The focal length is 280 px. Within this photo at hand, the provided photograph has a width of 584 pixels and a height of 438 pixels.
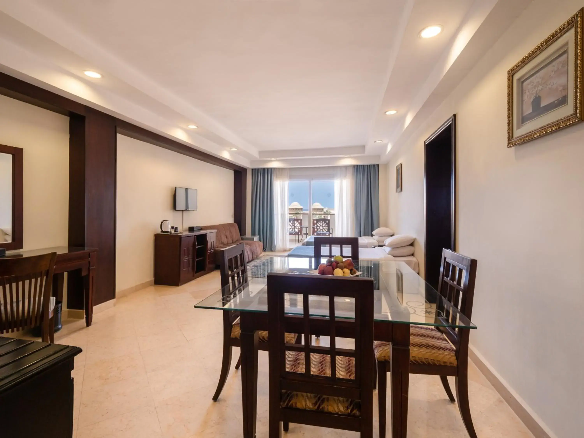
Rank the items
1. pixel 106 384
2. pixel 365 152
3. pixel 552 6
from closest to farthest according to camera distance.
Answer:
pixel 552 6 < pixel 106 384 < pixel 365 152

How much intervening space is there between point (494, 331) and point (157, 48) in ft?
11.6

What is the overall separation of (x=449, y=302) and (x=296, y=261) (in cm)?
150

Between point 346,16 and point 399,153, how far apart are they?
3780 millimetres

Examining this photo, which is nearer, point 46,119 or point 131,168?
point 46,119

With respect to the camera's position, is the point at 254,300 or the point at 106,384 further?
the point at 106,384

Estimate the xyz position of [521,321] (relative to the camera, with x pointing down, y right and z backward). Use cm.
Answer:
(61, 136, -164)

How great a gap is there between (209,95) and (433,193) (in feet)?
10.0

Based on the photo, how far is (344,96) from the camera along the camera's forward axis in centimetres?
352

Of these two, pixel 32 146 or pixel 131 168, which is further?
pixel 131 168

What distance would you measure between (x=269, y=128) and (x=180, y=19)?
290 centimetres

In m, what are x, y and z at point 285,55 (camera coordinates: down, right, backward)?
(-1.52, -0.06, -2.57)

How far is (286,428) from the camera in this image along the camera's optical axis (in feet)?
5.02

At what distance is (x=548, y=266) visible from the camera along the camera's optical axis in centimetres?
142

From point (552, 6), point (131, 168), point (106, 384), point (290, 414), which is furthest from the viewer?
point (131, 168)

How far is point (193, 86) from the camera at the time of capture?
10.6ft

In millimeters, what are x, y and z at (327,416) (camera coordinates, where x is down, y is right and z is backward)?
(793, 144, -1107)

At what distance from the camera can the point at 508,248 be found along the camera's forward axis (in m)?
1.78

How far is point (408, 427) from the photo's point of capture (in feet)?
5.13

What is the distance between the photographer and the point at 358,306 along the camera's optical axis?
0.99 meters

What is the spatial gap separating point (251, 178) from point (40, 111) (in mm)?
5038

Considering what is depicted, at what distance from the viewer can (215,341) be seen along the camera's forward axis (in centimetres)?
256

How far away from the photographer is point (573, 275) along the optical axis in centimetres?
126
